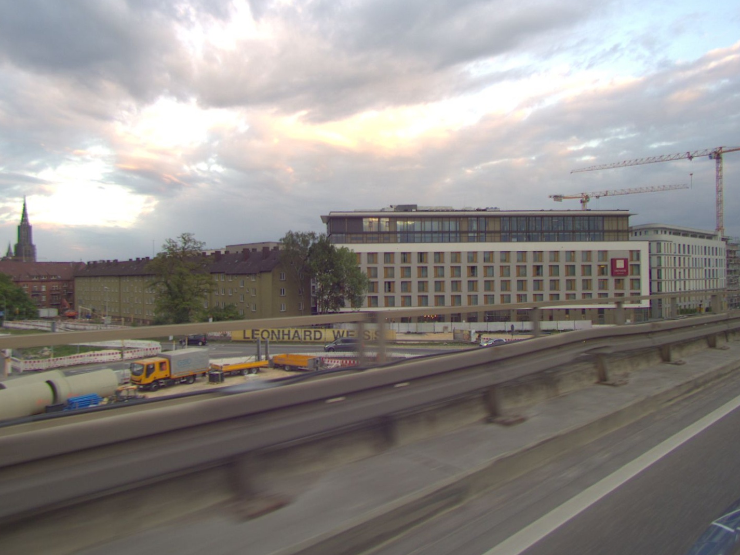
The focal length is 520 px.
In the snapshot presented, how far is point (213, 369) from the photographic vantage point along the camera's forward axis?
4881 centimetres

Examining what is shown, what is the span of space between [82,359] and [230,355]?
16605mm

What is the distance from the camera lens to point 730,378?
7.94 metres

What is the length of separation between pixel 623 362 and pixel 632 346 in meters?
0.31

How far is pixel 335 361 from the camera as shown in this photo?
177 ft

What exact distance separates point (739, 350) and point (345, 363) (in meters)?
44.6

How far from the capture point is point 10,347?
54.9m

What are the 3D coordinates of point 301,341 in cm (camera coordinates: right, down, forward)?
(-1010, 901, 7528)

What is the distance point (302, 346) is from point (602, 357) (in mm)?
66710

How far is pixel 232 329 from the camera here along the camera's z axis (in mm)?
74689

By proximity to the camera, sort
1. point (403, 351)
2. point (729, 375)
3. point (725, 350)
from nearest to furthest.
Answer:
point (729, 375), point (725, 350), point (403, 351)

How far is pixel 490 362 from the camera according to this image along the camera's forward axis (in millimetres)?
59817

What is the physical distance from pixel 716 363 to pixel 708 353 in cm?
125

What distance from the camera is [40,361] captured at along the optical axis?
4913 cm

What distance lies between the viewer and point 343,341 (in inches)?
2574

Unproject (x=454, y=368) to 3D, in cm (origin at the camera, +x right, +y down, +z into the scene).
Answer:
(866, 920, 5564)

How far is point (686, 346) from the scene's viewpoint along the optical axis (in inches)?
356

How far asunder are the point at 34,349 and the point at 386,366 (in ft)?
141

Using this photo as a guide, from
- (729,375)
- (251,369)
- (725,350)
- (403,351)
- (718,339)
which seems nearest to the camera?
(729,375)

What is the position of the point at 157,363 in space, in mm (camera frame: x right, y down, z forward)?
(-18437, 7190, 43166)

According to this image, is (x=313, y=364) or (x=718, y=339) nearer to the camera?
(x=718, y=339)

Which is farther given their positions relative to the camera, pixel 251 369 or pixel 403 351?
pixel 403 351

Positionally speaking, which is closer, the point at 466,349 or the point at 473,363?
the point at 473,363
